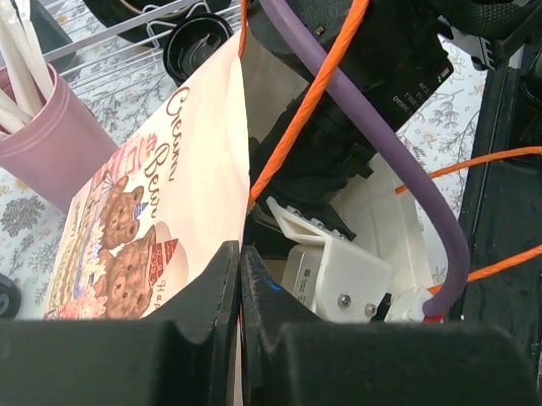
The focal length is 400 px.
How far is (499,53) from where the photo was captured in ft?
0.642

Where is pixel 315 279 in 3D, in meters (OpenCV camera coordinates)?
(0.018, 0.032, 0.168)

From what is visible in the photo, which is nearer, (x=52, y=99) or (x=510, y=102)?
(x=52, y=99)

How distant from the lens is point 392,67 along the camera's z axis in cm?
18.4

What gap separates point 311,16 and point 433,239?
300 millimetres

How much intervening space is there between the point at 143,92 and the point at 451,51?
0.407 meters

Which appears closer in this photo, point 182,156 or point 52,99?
point 182,156

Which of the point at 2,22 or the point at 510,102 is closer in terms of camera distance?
the point at 2,22

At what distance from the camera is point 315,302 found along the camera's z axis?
0.542 feet

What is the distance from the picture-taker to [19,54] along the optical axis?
36.7 centimetres

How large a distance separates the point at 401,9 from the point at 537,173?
12.85 inches

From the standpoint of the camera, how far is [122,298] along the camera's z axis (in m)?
0.221

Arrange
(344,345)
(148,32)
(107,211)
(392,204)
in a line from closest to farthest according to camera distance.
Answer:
(344,345) < (392,204) < (107,211) < (148,32)

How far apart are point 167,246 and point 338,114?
11.2 cm

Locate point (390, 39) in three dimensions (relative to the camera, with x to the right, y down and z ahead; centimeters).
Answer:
(5.0, -6.8, 17.0)

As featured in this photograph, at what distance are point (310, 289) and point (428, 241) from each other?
261 millimetres

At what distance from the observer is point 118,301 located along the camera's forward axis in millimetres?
223

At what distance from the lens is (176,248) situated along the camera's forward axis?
0.191 m

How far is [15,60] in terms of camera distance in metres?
0.366

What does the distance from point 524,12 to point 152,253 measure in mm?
209

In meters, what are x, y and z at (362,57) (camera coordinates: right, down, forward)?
(0.038, -0.061, 0.168)

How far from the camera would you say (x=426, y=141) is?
0.447m

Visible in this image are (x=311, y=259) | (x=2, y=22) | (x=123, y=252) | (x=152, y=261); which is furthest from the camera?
(x=2, y=22)
